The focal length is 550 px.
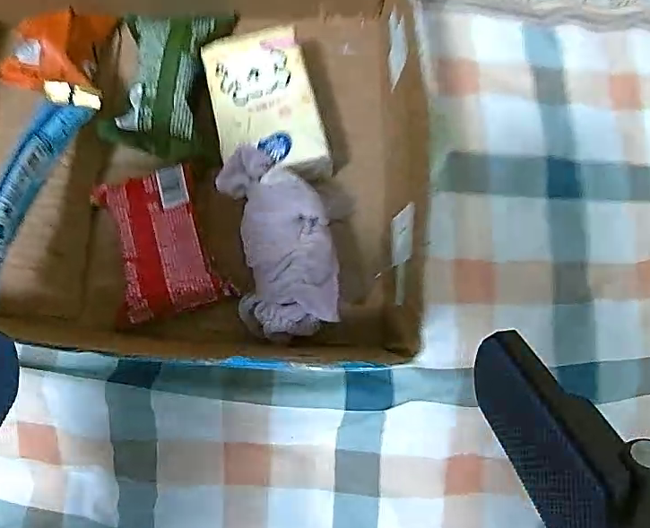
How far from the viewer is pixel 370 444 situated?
34.3 cm

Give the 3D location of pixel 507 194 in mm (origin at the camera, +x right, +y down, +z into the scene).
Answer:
(127, -44, 367)

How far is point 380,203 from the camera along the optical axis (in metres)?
0.36

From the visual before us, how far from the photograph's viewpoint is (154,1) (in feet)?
1.16

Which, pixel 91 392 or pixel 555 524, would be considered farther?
pixel 91 392

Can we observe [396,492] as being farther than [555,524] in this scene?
Yes

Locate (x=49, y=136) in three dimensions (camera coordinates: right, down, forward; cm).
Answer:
(-16.9, -7.5, 30.4)

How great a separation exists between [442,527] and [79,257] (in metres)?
0.31

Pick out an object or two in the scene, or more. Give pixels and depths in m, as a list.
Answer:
- red packet (160,245): 0.326 m
- long blue packet (21,195): 0.291 m
- orange packet (52,47): 0.311 m
- green packet (169,83): 0.322 m
- yellow tissue pack (267,97): 0.320 m
- open cardboard box (415,142): 0.284 m

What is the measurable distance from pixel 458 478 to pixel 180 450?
18.0cm

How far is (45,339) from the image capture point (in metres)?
0.25

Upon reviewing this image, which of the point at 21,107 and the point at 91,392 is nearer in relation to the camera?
the point at 91,392

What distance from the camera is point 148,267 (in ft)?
1.06

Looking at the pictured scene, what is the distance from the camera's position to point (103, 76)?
1.213ft

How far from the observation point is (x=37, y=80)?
32.3 cm

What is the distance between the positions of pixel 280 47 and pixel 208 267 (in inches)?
5.68

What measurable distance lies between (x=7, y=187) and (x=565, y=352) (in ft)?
1.21

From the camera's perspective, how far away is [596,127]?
0.37m
